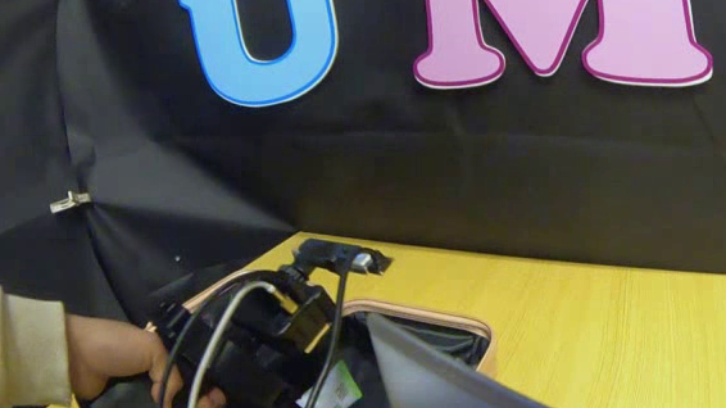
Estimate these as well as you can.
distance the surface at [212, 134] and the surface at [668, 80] Somewhere around 75cm.
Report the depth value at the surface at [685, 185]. The depth is 40cm.
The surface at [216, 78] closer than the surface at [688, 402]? Nope
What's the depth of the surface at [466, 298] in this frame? It's about 57cm away.
